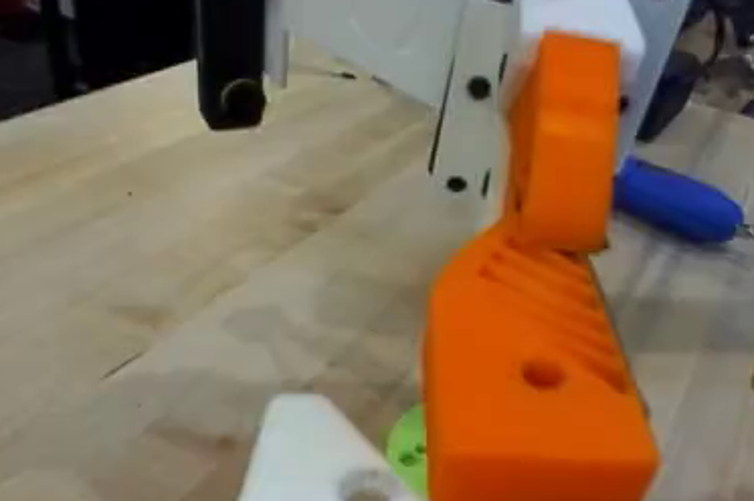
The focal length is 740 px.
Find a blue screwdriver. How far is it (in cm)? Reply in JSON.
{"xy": [674, 198], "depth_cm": 58.9}
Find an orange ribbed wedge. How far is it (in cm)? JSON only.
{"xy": [534, 396], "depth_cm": 12.8}
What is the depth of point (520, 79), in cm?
19.3
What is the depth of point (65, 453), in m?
0.35
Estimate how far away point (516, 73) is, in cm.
19.1
